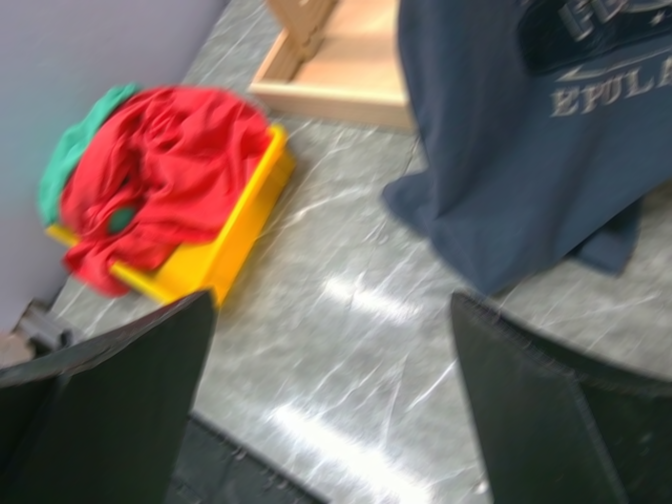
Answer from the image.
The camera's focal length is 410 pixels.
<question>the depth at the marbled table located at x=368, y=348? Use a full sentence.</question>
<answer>By my estimate, the marbled table located at x=368, y=348 is 0.410 metres from the camera.</answer>
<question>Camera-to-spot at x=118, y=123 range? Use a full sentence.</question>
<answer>The distance from the camera to the spot at x=118, y=123 is 0.525 metres.</answer>
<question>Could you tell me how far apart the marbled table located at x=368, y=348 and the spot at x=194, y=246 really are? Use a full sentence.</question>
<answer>The marbled table located at x=368, y=348 and the spot at x=194, y=246 are 0.297 metres apart.</answer>
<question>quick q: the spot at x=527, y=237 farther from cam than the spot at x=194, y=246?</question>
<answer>nope</answer>
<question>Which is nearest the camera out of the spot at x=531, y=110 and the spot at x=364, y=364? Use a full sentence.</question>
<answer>Between the spot at x=531, y=110 and the spot at x=364, y=364, the one closer to the camera is the spot at x=531, y=110.</answer>
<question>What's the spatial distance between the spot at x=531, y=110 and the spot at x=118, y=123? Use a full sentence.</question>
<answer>Measured point to point, the spot at x=531, y=110 and the spot at x=118, y=123 are 0.486 metres apart.</answer>
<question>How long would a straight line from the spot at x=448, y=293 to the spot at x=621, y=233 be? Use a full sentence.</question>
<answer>The estimated distance from the spot at x=621, y=233 to the spot at x=448, y=293 is 0.153 metres.</answer>
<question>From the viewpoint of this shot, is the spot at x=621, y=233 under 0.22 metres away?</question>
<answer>nope</answer>
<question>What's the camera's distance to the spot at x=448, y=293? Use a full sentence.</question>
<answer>The spot at x=448, y=293 has a depth from the camera of 0.397 metres.</answer>
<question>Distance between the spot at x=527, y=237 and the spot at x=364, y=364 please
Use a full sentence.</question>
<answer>The spot at x=364, y=364 lies at a distance from the spot at x=527, y=237 of about 0.191 metres.</answer>
